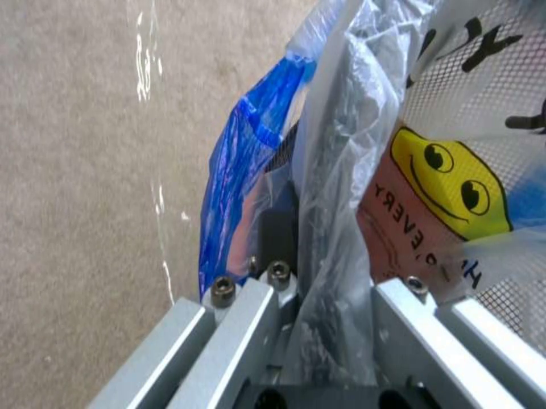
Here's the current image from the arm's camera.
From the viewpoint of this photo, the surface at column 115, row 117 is 367 mm away.
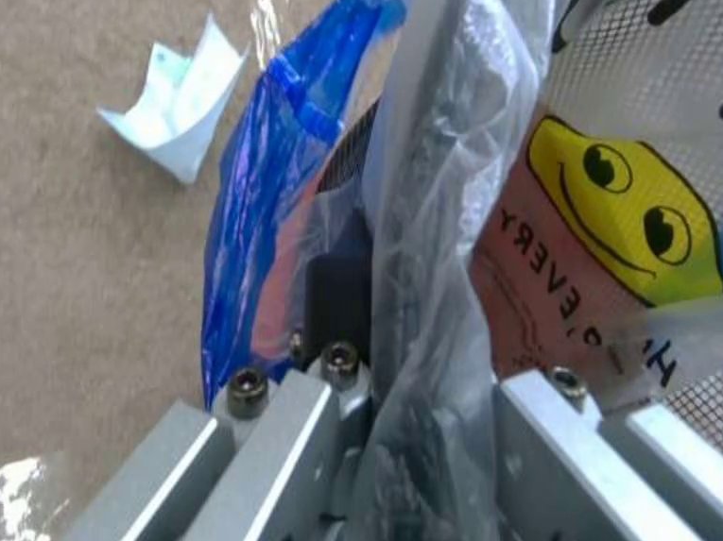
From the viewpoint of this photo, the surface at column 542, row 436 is 79 mm away.
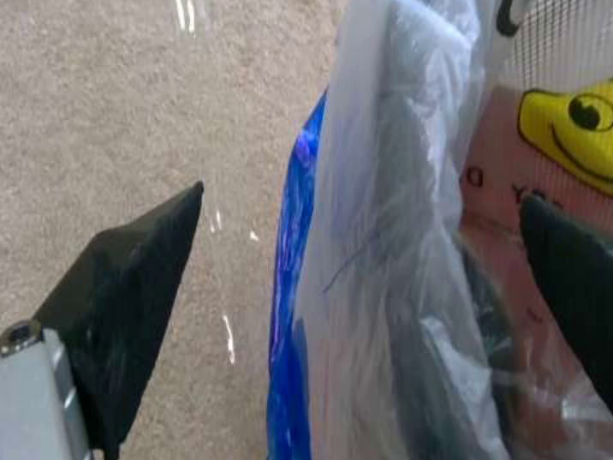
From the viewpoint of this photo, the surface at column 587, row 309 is 96 mm away.
